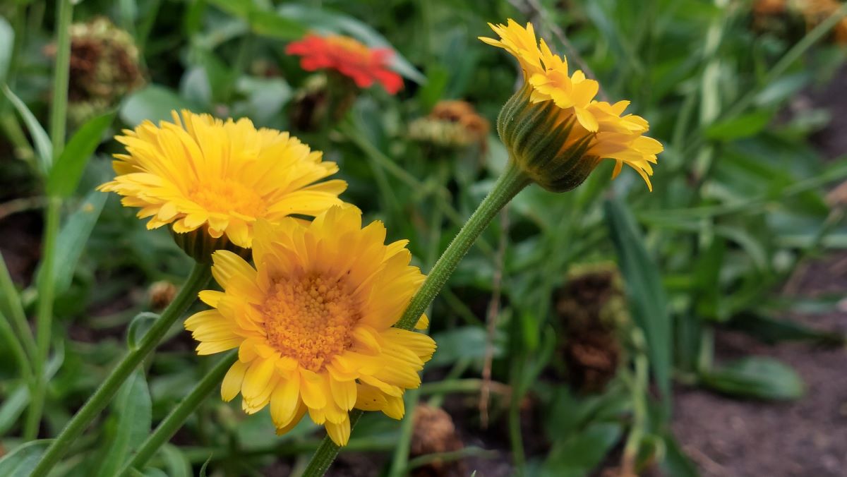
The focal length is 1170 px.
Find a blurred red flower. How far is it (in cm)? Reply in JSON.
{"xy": [346, 59], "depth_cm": 44.4}
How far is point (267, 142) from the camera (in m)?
0.297
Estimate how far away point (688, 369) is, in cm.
55.8
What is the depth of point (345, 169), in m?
0.562
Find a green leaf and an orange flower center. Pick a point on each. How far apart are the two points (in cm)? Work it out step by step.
Green leaf: at (643, 291), depth ~ 45.9 cm
Orange flower center: at (309, 319), depth ~ 27.4 cm
Gap in the image plane ~ 11.3 cm
Depth gap = 45.9 - 27.4 = 18.5 cm
Distance = sqrt(gap in the image plane**2 + depth gap**2) = sqrt(11.3**2 + 18.5**2) = 21.7 cm
